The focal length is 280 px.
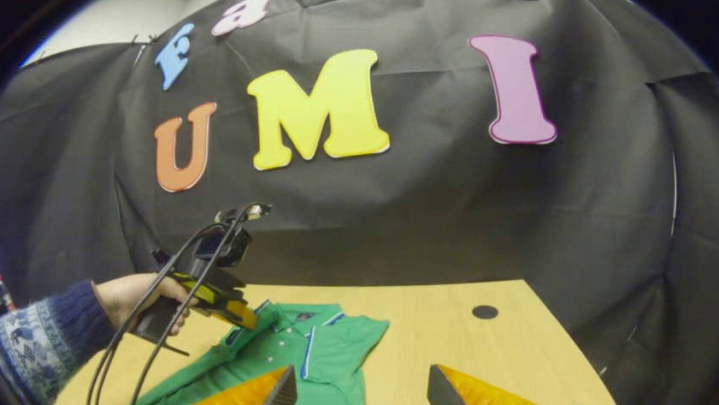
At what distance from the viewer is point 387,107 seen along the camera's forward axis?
22.29 inches

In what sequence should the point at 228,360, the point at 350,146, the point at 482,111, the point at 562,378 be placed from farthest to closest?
the point at 350,146, the point at 482,111, the point at 228,360, the point at 562,378

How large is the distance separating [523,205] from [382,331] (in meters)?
0.421

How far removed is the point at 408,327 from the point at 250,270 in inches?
18.59

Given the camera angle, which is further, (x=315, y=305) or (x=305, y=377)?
(x=315, y=305)

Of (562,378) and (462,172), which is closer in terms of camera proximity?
(562,378)

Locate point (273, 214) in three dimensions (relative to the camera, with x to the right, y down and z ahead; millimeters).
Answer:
(-211, 28, 650)

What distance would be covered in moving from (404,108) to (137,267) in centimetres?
113.6

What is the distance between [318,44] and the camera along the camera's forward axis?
0.605 meters

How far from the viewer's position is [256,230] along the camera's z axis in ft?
2.180

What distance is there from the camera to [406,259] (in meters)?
0.613

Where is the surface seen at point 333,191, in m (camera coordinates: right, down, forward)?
(-0.056, -0.029, 0.609)

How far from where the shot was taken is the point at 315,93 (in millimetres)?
608

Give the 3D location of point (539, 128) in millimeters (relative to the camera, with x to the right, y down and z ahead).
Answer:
(375, -200, 472)

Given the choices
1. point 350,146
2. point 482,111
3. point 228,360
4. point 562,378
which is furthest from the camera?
point 350,146

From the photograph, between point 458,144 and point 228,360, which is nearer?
point 228,360

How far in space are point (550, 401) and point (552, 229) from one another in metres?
0.429

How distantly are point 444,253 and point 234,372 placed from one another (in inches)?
20.08

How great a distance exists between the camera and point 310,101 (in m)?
0.612

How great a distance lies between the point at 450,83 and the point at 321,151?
0.336 meters

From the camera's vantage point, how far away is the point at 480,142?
1.696 ft

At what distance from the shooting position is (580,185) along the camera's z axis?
46.6 centimetres

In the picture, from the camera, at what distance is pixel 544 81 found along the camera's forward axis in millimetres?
455
